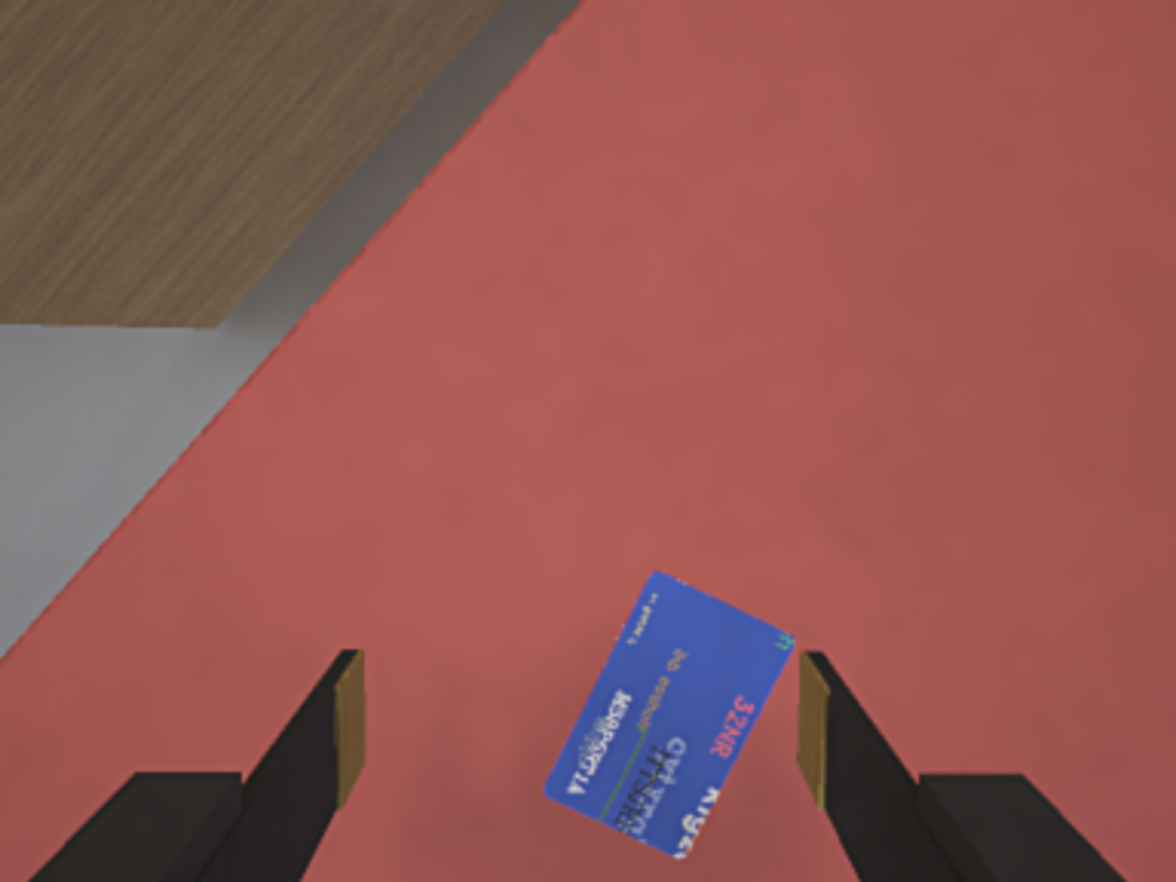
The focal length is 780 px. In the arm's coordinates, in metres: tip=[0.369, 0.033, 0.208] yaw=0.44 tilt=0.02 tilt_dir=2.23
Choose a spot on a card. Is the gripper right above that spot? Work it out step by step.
Card: pixel (669, 715)
Going straight down, the gripper lands at: (585, 551)
Offset right in the image ~ 0.028 m
Offset up in the image ~ -0.055 m
Image right, in the arm's axes = (cos(yaw), sin(yaw)) = (cos(0.44), sin(0.44)) = (0.905, 0.426)
Image up, in the arm's axes = (-sin(yaw), cos(yaw)) = (-0.426, 0.905)
Move = offset right * image right + offset up * image up = 0.028 * (0.905, 0.426) + (-0.055) * (-0.426, 0.905) = (0.049, -0.038) m
New position = tip + move = (0.369, 0.033) + (0.049, -0.038) = (0.418, -0.005) m
Length of the move = sqrt(0.049**2 + (-0.038)**2) = 0.062 m
Lined up (within 0.02 m)? 0.062 >= 0.02, so no
